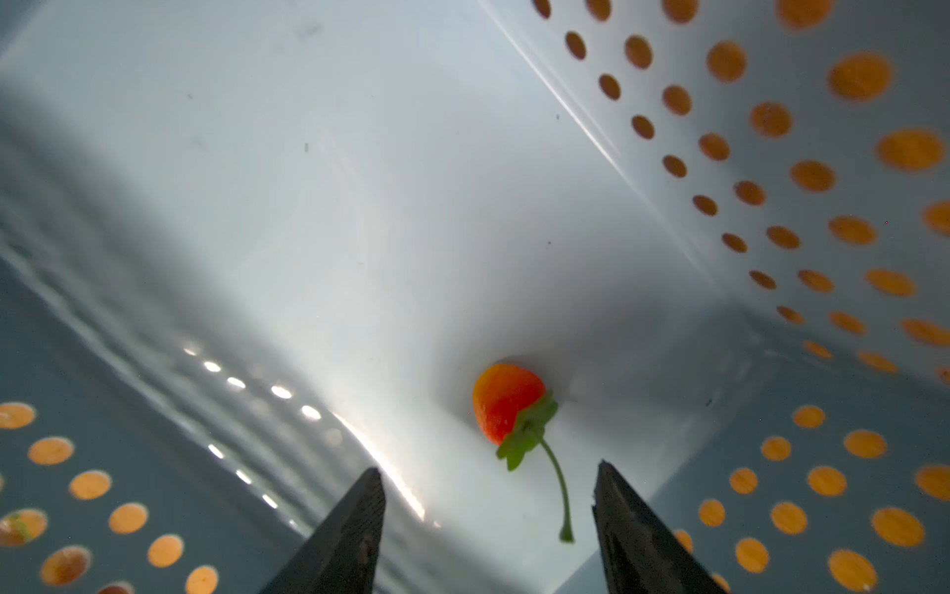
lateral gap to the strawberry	0.5 inches to the right
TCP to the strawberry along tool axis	1.1 inches
